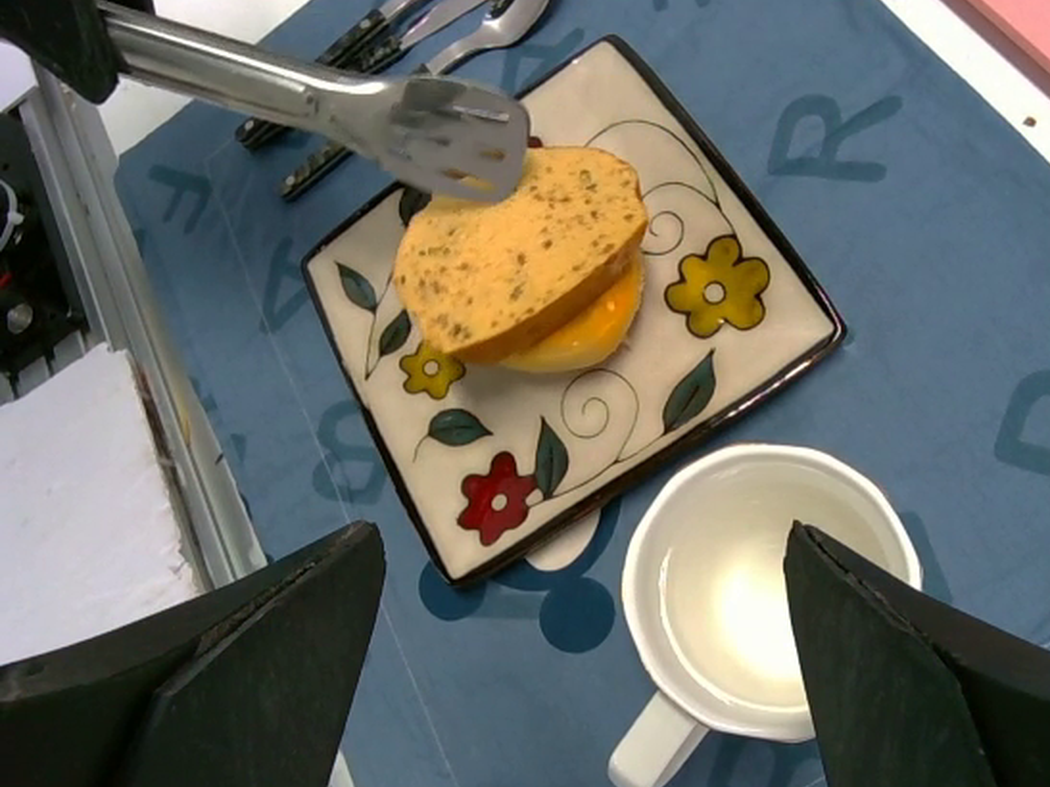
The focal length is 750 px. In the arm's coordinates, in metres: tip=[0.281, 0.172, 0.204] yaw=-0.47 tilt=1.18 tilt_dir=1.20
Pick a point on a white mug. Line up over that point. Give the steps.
White mug: pixel (705, 605)
Spot straight below the gripper: (664, 588)
Gap right in the picture ≈ 0.011 m
Gap up in the picture ≈ -0.004 m
Picture right, in the arm's axes = (cos(yaw), sin(yaw)) = (cos(-0.47), sin(-0.47)) = (0.892, -0.453)
Picture up, in the arm's axes = (-sin(yaw), cos(yaw)) = (0.453, 0.892)
Move = gap right × picture right + gap up × picture up = 0.011 × (0.892, -0.453) + (-0.004) × (0.453, 0.892) = (0.008, -0.009) m
Target = tip + move = (0.281, 0.172) + (0.008, -0.009) = (0.289, 0.163) m
Distance to move = √(0.008² + (-0.009)²) = 0.012 m
Lined up already (within 0.02 m)? 0.012 < 0.02, so yes
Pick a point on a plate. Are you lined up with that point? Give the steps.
Plate: pixel (501, 455)
Spot straight below the gripper: (664, 588)
Gap right in the picture ≈ -0.095 m
Gap up in the picture ≈ 0.074 m
Picture right, in the arm's axes = (cos(yaw), sin(yaw)) = (cos(-0.47), sin(-0.47)) = (0.892, -0.453)
Picture up, in the arm's axes = (-sin(yaw), cos(yaw)) = (0.453, 0.892)
Move = gap right × picture right + gap up × picture up = -0.095 × (0.892, -0.453) + 0.074 × (0.453, 0.892) = (-0.051, 0.109) m
Target = tip + move = (0.281, 0.172) + (-0.051, 0.109) = (0.230, 0.281) m
Distance to move = √((-0.051)² + 0.109²) = 0.120 m
Lined up (within 0.02 m)? 0.120 ≥ 0.02, so no
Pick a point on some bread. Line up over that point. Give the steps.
Bread: pixel (488, 275)
Spot straight below the gripper: (664, 588)
Gap right in the picture ≈ -0.077 m
Gap up in the picture ≈ 0.132 m
Picture right, in the arm's axes = (cos(yaw), sin(yaw)) = (cos(-0.47), sin(-0.47)) = (0.892, -0.453)
Picture up, in the arm's axes = (-sin(yaw), cos(yaw)) = (0.453, 0.892)
Move = gap right × picture right + gap up × picture up = -0.077 × (0.892, -0.453) + 0.132 × (0.453, 0.892) = (-0.009, 0.153) m
Target = tip + move = (0.281, 0.172) + (-0.009, 0.153) = (0.272, 0.325) m
Distance to move = √((-0.009)² + 0.153²) = 0.153 m
Lined up already (within 0.02 m)? 0.153 ≥ 0.02, so no
